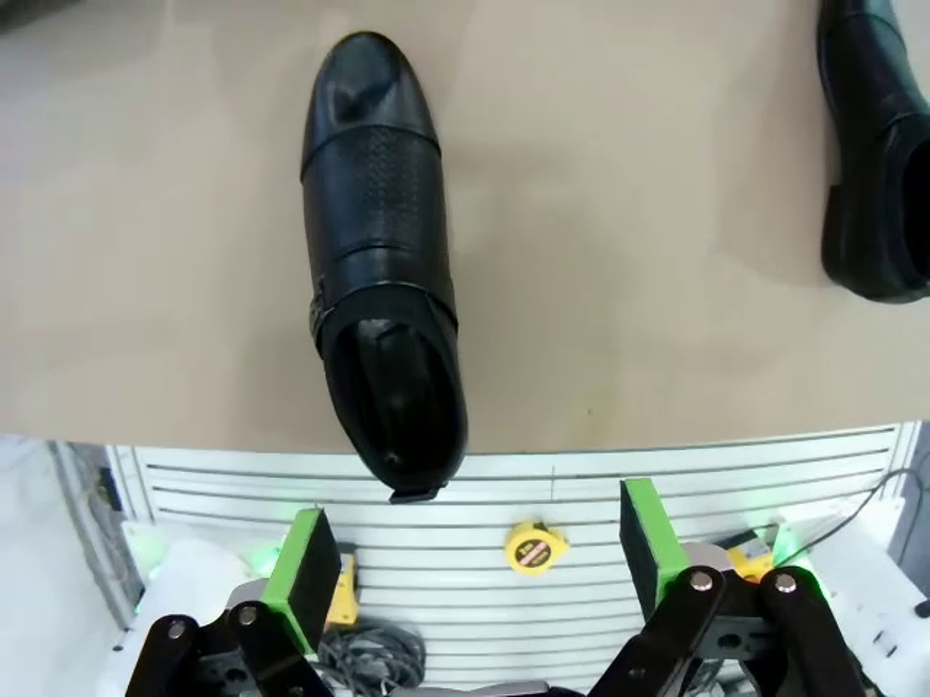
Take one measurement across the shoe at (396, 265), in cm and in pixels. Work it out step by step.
Actual size ≈ 7.2 cm
Endpoints: (312, 274), (448, 260)
Apparent size = sqrt((448 - 312)^2 + (274 - 260)^2) = 137 px
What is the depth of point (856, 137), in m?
0.265
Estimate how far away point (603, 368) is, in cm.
35.8
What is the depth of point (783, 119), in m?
0.302
